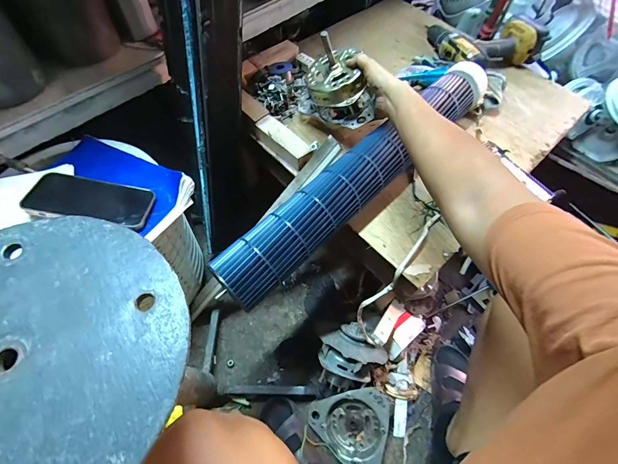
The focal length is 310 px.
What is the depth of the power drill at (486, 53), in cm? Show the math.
Edges: (426, 38), (549, 38)
Physical size across the line of sight ≈ 28.8 cm
Apparent size = 549 - 426 = 123 px
Distance from the camera = focal length · physical size / apparent size = 310 · 28.8 / 123 = 72.6 cm
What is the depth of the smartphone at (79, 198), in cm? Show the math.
Edges: (27, 193), (151, 210)
Physical size across the line of sight ≈ 19.0 cm
Apparent size = √((151 - 27)² + (210 - 193)²) = 125 px
Distance from the camera = focal length · physical size / apparent size = 310 · 19.0 / 125 = 47.1 cm
